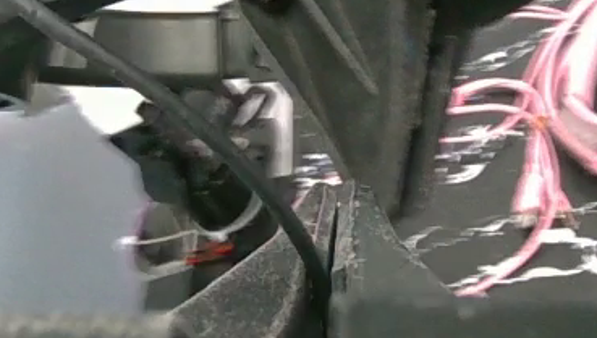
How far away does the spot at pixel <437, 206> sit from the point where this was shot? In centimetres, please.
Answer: approximately 51.0 centimetres
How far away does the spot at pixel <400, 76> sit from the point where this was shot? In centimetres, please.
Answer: approximately 18.1 centimetres
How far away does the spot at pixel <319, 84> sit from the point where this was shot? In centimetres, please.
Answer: approximately 20.2 centimetres
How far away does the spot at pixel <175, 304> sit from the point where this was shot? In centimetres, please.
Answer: approximately 56.0 centimetres
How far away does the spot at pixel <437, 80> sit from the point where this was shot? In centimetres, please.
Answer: approximately 18.8 centimetres
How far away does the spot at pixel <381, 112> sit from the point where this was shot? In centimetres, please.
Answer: approximately 18.7 centimetres
